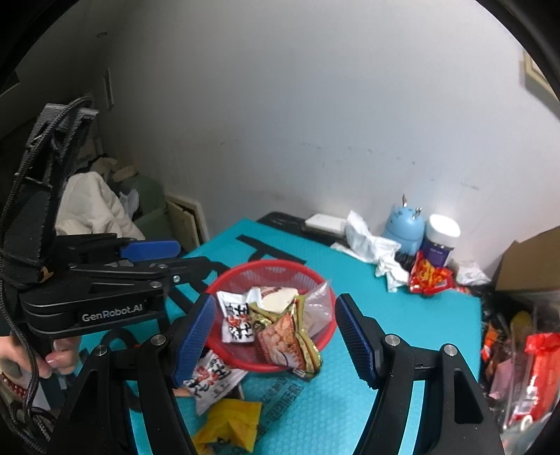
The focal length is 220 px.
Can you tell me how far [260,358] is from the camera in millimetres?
200

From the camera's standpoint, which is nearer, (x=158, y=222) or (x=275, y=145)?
(x=275, y=145)

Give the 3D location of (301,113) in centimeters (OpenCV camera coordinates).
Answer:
(5.8, -28.5, 42.9)

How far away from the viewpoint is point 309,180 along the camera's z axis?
508mm

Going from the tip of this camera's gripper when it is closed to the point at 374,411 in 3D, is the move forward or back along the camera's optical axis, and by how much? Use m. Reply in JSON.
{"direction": "back", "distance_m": 0.086}

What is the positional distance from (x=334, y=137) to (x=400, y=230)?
9.32 inches

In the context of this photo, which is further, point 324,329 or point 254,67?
point 254,67

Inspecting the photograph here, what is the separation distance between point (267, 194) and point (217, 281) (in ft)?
1.231

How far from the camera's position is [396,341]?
70mm

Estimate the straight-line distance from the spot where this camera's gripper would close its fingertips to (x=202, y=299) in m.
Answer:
0.047

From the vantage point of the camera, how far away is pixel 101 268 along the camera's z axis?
0.092 metres

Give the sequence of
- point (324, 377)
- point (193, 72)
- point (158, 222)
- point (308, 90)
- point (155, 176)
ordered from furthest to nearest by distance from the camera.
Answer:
point (155, 176), point (158, 222), point (193, 72), point (308, 90), point (324, 377)

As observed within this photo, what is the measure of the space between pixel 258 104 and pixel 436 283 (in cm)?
56.6

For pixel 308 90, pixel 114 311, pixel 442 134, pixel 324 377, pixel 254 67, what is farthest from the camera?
pixel 254 67

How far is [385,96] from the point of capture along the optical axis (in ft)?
0.989

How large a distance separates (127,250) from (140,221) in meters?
0.978

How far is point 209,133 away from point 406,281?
709mm

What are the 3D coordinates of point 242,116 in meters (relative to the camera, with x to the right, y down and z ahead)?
(-0.094, -0.343, 0.531)

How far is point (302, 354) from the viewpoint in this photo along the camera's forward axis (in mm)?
175

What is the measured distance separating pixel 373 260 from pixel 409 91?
333mm

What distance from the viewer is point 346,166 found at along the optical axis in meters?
0.431

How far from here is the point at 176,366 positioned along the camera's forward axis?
0.062 metres

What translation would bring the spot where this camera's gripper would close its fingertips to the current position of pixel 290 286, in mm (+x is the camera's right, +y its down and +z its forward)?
(22, 39, 203)

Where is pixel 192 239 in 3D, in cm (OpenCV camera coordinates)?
(-42.1, 0.2, 103.5)

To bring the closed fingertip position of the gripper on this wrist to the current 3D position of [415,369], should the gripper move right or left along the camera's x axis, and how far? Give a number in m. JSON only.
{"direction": "right", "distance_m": 0.052}

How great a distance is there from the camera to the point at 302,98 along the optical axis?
0.406 m

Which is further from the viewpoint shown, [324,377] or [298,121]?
[298,121]
